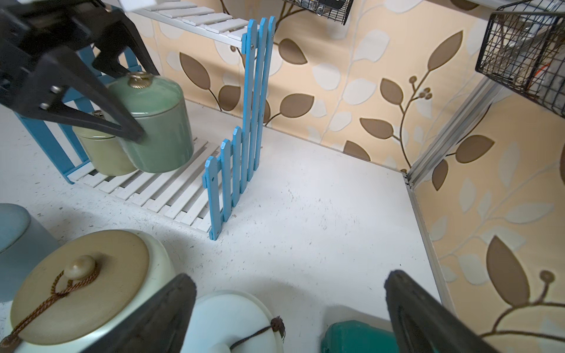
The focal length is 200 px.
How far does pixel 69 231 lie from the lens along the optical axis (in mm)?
315

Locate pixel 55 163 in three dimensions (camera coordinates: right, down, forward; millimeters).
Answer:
(-398, -13, 339)

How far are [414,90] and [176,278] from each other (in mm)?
622

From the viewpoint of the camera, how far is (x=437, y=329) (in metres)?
0.064

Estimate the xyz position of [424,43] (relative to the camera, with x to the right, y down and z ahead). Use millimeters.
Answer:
(318, -278, 459)

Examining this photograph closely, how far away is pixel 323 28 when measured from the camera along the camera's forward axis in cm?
48.6

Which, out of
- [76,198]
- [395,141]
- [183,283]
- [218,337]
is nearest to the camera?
[183,283]

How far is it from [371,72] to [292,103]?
22.7cm

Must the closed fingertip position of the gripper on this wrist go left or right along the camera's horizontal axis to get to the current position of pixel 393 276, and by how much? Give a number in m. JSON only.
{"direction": "right", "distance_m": 0.048}

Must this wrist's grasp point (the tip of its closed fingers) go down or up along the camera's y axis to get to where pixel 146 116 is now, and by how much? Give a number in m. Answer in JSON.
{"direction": "up", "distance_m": 0.103}

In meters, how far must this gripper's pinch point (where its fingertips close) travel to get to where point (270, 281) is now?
0.260

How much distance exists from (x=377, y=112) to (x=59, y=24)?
23.78 inches

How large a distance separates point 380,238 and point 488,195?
0.231 meters

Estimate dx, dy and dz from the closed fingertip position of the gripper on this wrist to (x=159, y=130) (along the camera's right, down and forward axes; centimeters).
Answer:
(-13.7, -9.2, 11.5)

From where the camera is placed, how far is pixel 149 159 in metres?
0.229

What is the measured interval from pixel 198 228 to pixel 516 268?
53.3 centimetres

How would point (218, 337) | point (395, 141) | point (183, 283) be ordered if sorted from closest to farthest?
point (183, 283)
point (218, 337)
point (395, 141)

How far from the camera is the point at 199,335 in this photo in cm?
17.4

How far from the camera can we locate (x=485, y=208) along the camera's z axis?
1.326 ft

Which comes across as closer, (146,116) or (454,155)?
(146,116)

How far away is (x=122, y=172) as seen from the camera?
376mm

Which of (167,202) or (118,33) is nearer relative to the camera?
(118,33)

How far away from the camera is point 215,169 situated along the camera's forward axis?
27.3 cm

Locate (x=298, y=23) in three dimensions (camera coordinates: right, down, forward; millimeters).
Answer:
(28, -346, 491)

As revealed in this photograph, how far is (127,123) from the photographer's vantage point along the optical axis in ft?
0.615

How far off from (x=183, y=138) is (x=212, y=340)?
19.6 cm

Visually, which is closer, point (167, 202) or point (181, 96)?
point (181, 96)
